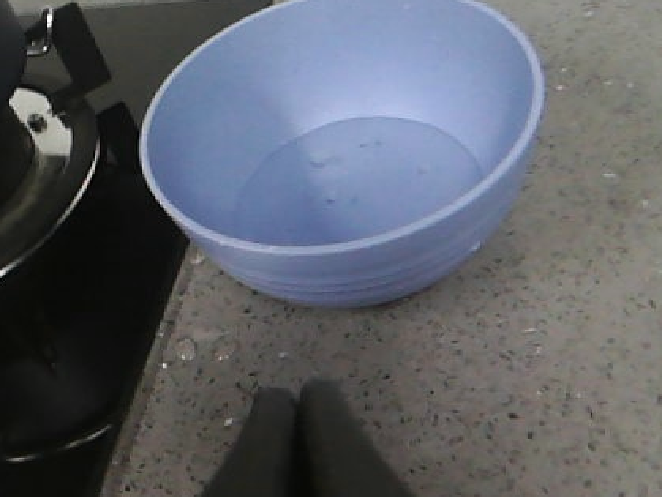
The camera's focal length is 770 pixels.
Q1. how far away is the spot at (403, 242) from the camera in this shot
Tell me briefly.
A1. Looks like 23.4cm.

Q2. Tell me the distance from the camera to the spot at (190, 461). Tell me briefly.
A2. Approximately 27.8cm.

Q3. what is distance of the bowl at (345, 147) to the camera
Tell me briefly.
A3. It's about 35.8cm away.

Q4. Find the depth of the spot at (214, 365). Tell me briefly.
A4. Around 30.4cm.

Q5. Depth to the spot at (97, 463), please. Tell me briefly.
A5. Roughly 28.1cm.

